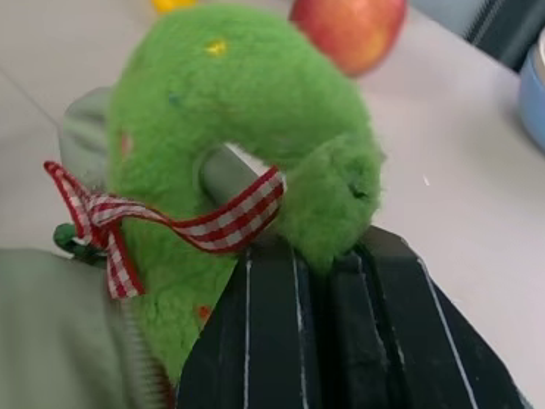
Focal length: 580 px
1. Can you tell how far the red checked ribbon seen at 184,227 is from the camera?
The red checked ribbon seen at 184,227 sits about 9.7 centimetres away.
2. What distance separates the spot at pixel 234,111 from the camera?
About 8.8 centimetres.
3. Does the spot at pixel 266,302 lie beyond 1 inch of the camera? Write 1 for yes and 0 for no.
1
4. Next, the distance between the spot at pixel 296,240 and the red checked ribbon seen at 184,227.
Just about 2.3 centimetres.
